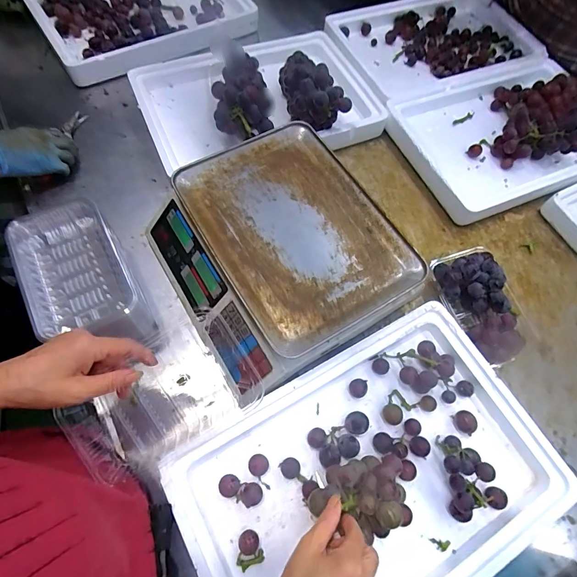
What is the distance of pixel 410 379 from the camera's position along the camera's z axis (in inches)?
19.37

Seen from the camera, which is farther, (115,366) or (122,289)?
(122,289)

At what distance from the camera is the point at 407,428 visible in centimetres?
48.9

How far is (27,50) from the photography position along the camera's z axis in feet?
2.824

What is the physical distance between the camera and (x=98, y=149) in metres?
0.707

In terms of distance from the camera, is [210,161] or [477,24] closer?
[210,161]

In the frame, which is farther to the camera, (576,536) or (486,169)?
(486,169)

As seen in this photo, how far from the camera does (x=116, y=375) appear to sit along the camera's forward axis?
0.354 m

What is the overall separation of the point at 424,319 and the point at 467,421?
14.8cm

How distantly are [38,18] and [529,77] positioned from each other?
113.4 cm

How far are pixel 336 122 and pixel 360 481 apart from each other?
63.2 cm

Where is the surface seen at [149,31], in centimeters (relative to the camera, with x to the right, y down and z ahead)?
(-31.7, -58.4, 81.8)

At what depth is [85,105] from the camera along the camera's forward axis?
30.36 inches

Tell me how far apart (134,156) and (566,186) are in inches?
32.87

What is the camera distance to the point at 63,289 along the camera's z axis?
1.528 feet

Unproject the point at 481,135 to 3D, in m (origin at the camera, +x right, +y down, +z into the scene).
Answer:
(0.412, -0.327, 0.766)

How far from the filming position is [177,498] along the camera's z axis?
0.418 meters

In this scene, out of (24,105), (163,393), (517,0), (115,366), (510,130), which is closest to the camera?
(115,366)

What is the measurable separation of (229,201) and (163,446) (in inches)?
13.78

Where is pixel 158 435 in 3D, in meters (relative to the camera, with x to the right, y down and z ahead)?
(-0.174, 0.198, 0.483)

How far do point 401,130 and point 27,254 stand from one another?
2.197ft

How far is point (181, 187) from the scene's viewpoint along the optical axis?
53.2cm

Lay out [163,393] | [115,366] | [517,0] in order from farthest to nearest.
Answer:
[517,0] > [163,393] > [115,366]
